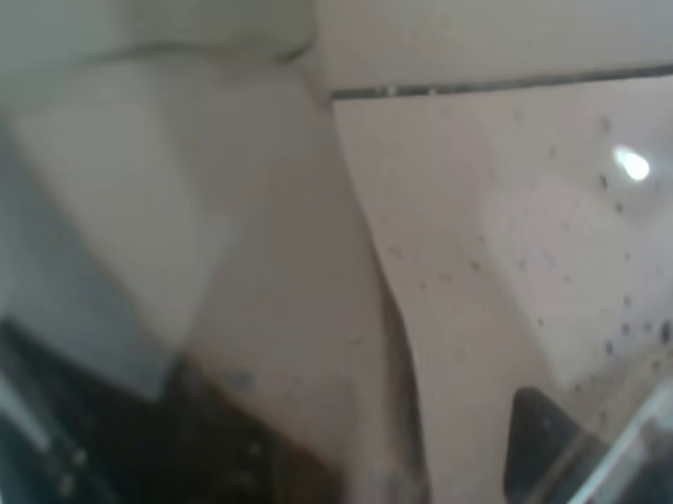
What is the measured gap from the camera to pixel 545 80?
29.8 centimetres

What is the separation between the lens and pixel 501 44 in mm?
294

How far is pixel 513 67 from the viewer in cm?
29.5

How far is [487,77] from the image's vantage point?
291 mm

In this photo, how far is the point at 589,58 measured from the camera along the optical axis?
30.6 cm

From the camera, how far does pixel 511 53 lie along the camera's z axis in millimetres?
295
